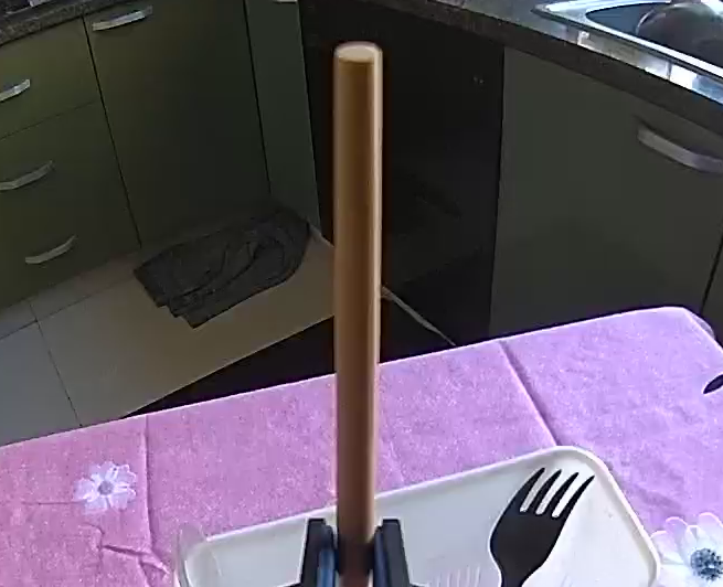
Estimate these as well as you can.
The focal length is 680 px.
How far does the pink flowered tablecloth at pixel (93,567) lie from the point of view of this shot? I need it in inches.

14.2 inches

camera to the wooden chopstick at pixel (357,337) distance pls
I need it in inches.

4.1 inches

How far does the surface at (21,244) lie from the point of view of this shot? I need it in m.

1.571 metres

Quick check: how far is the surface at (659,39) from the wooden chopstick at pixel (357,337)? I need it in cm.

96.3 centimetres

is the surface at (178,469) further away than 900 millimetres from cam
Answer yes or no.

no

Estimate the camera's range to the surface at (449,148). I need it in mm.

1169 millimetres

